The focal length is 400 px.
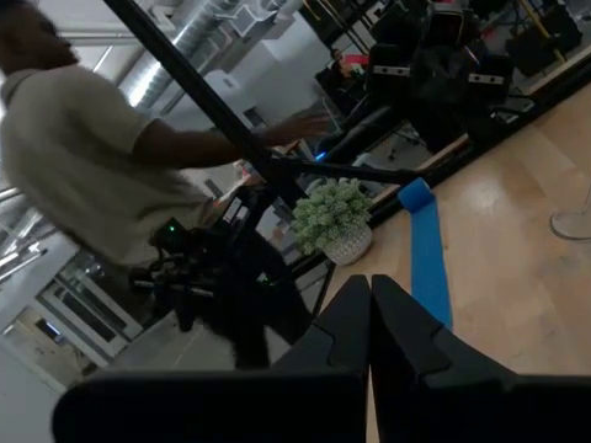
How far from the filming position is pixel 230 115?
2.551 feet

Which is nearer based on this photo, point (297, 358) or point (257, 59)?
point (297, 358)

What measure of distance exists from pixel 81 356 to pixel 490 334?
218.94 inches

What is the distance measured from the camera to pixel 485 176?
0.603 meters

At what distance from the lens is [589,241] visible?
13.22 inches

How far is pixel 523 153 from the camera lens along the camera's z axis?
56.8cm

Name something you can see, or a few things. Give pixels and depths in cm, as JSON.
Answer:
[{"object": "person", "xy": [89, 160], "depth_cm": 98.5}]

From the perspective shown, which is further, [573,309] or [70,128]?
[70,128]

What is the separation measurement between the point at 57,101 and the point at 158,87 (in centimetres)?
440.1

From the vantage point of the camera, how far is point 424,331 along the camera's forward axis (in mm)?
69

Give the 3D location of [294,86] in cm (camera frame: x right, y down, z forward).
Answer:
(0.2, -158.3, 468.2)

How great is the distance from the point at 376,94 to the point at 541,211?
257mm

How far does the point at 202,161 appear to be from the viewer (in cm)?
97.1

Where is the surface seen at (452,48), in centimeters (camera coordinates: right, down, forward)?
(20.7, -22.7, 50.6)

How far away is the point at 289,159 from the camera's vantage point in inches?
31.43

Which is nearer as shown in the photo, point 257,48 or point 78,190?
point 78,190

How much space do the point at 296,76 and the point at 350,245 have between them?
431.6 centimetres

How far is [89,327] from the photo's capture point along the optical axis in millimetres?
4982
